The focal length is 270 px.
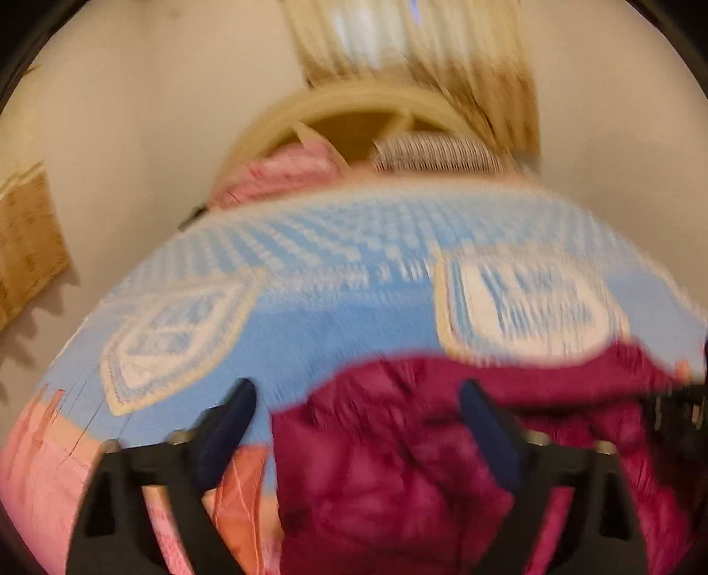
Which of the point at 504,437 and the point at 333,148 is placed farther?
the point at 333,148

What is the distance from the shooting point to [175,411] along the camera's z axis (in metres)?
0.246

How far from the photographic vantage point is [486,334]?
301mm

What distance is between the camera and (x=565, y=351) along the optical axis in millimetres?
259

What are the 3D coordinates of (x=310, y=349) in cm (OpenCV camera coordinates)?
(-5.4, 5.0, 31.0)

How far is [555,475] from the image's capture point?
1.83 inches

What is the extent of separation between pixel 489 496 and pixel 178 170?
2113mm

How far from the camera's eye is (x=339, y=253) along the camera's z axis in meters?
0.518

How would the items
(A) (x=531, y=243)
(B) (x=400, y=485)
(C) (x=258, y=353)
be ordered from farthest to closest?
1. (A) (x=531, y=243)
2. (C) (x=258, y=353)
3. (B) (x=400, y=485)

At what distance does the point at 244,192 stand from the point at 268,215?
13.67 inches

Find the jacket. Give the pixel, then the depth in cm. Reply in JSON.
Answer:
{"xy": [398, 464], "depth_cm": 15.8}

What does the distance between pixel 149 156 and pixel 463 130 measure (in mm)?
2072

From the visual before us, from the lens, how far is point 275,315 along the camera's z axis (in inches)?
14.71

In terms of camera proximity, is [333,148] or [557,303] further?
[333,148]

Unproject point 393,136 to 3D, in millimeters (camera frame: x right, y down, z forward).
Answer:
(194, -928, 1282)

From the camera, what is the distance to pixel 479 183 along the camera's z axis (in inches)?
36.76

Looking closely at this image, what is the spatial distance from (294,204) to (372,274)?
1.952 ft

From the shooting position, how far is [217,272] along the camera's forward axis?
0.523 m
